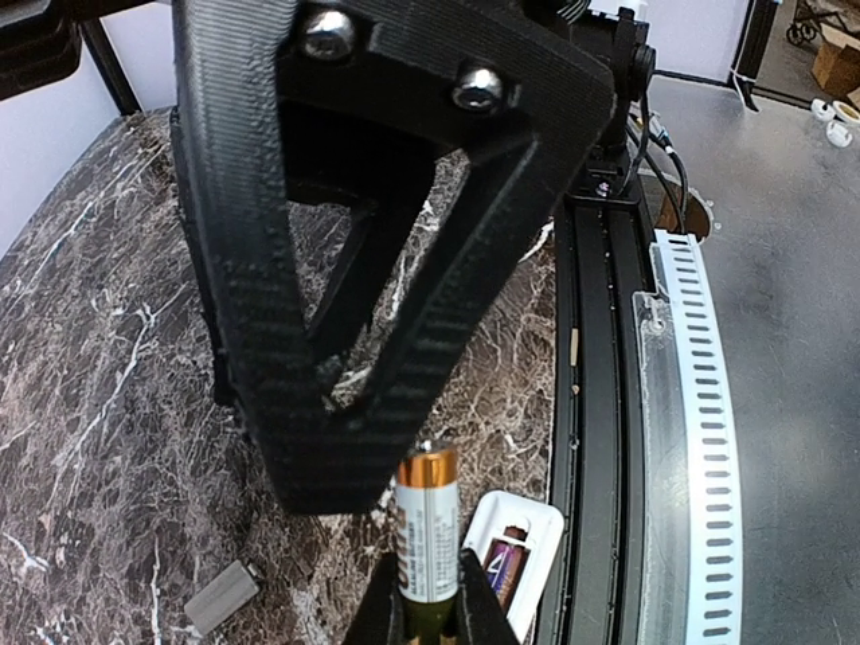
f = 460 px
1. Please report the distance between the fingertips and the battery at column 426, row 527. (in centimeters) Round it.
About 3cm.
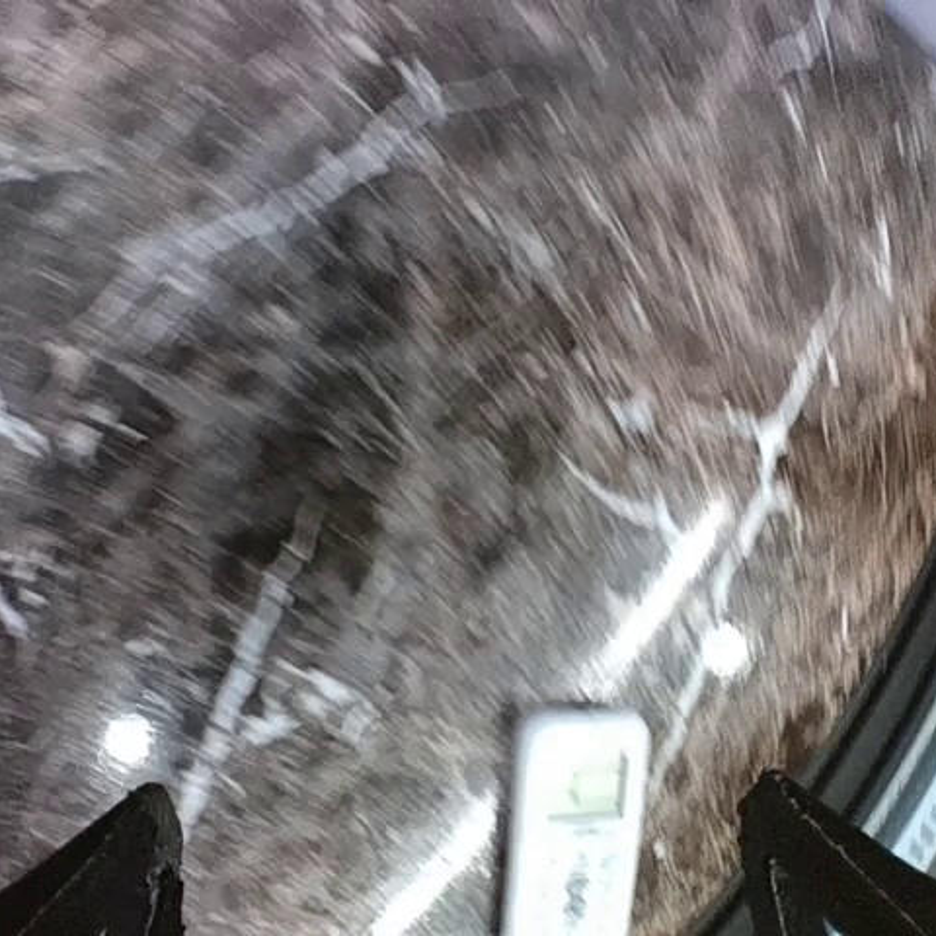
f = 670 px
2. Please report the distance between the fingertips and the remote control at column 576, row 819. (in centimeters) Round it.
About 15cm.
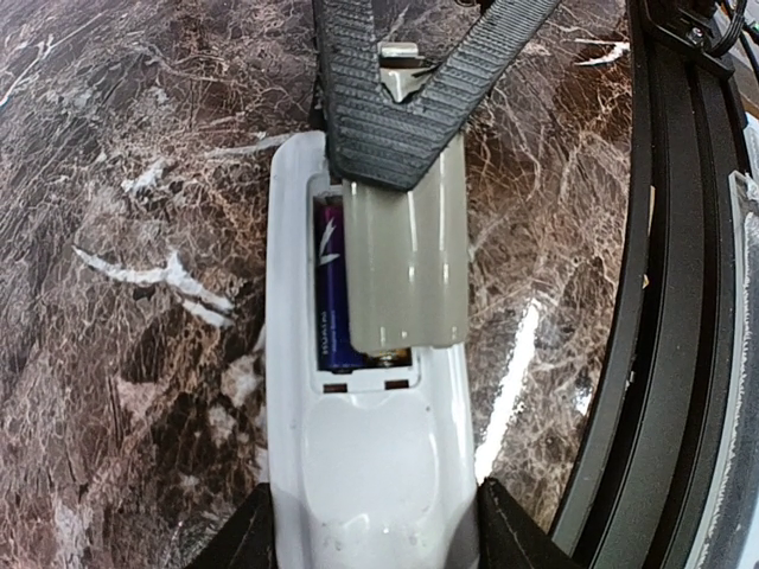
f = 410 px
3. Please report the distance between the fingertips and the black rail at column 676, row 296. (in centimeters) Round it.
About 12cm.
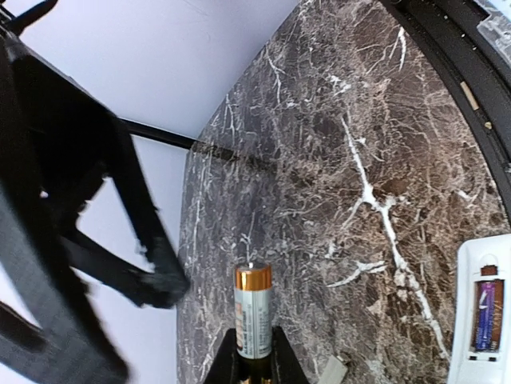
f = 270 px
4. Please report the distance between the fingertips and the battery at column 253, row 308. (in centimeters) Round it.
About 3cm.
